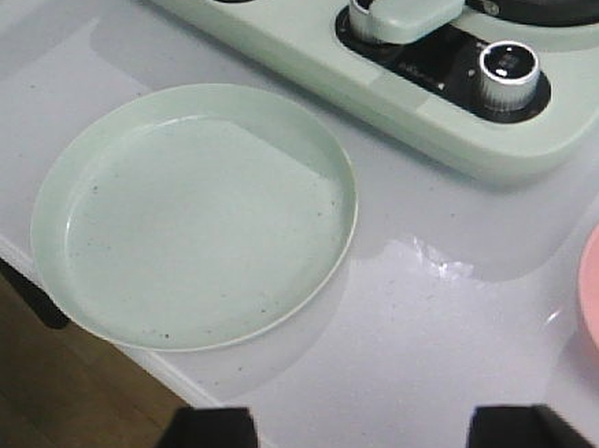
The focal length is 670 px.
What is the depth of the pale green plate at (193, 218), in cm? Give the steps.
Physical span ≈ 18.4 cm
Edges: (33, 217), (355, 217)
Apparent span = 355 - 33 = 322 px
Depth = focal length * physical span / apparent span = 670 * 18.4 / 322 = 38.3 cm
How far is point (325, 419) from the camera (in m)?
0.34
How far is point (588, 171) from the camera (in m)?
0.42
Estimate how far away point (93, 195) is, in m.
0.41
